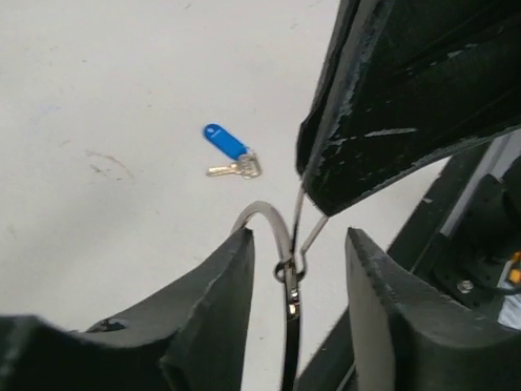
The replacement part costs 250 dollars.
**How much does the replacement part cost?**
The replacement part costs 250 dollars.

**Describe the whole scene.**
A pale, slightly scuffed surface fills most of the view, with a small brass-coloured key and its blue tag lying on it. Black gripper parts and a curved metal piece are close to the camera, and more dark equipment is visible on the right.

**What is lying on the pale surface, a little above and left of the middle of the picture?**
A key with a blue tag

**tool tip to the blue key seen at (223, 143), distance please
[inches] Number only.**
11.9

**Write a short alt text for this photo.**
Tagged key on a pale surface, seen past black gripper parts

